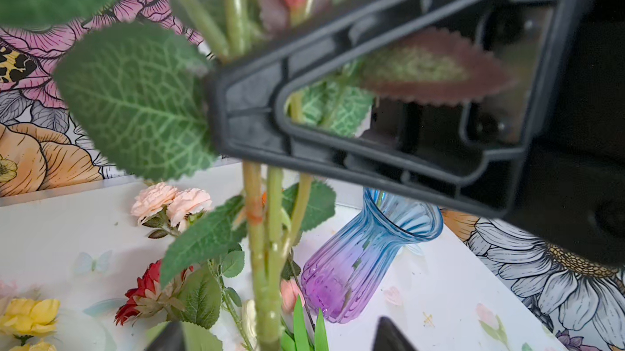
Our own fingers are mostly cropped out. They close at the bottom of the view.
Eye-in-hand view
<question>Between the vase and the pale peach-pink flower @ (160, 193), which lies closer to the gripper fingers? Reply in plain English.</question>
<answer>The vase is nearer.</answer>
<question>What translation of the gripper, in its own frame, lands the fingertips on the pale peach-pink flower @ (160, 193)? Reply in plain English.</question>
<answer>It's 18.2 centimeters to the left, 14.3 centimeters down and 32.0 centimeters forward in the gripper's frame.</answer>
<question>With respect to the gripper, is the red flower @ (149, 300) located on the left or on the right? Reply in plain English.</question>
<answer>Left for the red flower @ (149, 300).</answer>
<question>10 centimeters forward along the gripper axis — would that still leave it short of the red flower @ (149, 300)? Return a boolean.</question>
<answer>true</answer>
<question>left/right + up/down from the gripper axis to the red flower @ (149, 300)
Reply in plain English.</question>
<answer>In the tool frame, pointing the fingers straight at the red flower @ (149, 300) calls for a shift of 15.3 centimeters to the left and 19.1 centimeters down.</answer>
